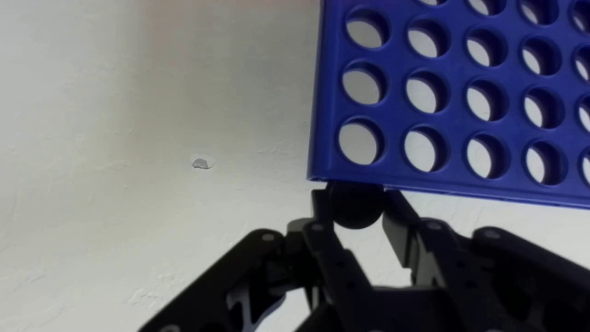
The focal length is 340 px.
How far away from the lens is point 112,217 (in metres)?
0.245

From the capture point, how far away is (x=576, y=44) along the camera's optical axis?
7.64 inches

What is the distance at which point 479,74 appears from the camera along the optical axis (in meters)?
0.180

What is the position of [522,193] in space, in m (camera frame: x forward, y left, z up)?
(0.173, -0.115, -0.013)

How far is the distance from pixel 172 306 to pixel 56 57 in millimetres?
249

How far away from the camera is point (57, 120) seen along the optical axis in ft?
0.803

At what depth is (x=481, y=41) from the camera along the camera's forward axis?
19.1cm

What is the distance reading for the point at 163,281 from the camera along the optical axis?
248 millimetres

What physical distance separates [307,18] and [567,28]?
0.188 meters

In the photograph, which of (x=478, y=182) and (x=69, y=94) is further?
(x=69, y=94)

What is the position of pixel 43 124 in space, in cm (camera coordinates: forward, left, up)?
(24.2, 18.2, 3.1)

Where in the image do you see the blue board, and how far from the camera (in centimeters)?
(457, 99), 17.4 centimeters

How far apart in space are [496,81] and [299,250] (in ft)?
0.472

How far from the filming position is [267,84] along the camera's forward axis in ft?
0.936

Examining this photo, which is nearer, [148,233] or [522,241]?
[522,241]

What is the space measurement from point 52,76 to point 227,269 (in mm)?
238

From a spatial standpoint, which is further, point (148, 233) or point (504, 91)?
point (148, 233)

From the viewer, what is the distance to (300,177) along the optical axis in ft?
0.932
